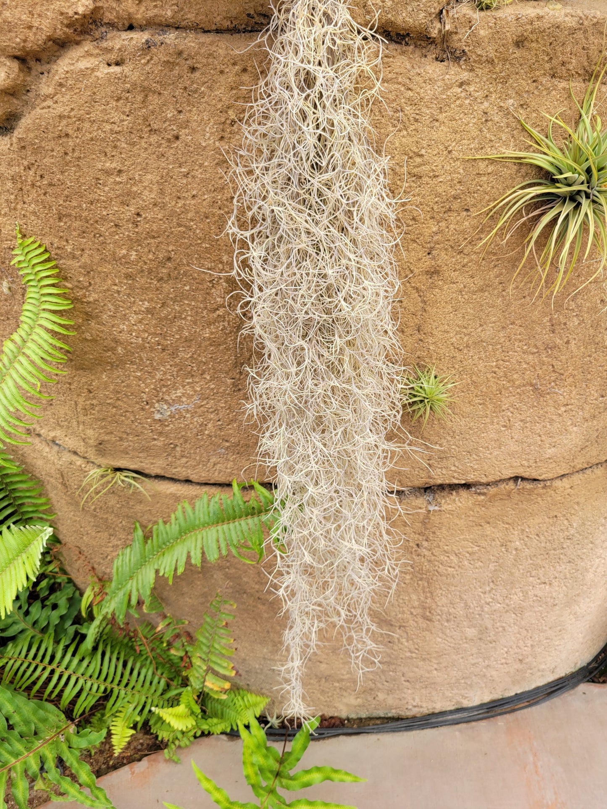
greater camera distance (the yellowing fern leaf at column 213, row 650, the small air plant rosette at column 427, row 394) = the yellowing fern leaf
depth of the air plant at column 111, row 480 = 73.8 centimetres
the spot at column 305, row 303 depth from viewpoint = 54.3 centimetres
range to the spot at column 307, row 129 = 48.6 centimetres
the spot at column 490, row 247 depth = 59.8 centimetres
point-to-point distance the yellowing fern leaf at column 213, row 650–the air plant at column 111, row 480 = 27.5 centimetres
